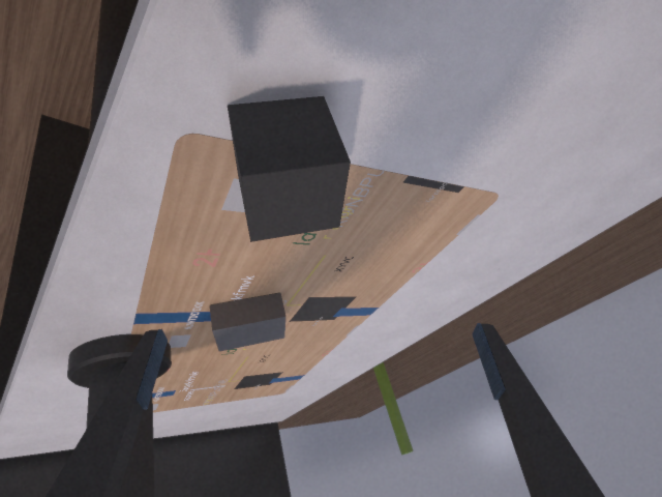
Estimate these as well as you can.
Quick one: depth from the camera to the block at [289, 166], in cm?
approximately 17.8 centimetres
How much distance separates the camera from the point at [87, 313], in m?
approximately 0.320 metres
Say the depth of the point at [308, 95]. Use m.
approximately 0.207 metres
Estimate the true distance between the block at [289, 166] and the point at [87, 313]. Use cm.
approximately 24.5 centimetres
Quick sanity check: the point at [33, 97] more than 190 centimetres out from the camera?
no
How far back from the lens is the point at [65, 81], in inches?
approximately 37.2 inches
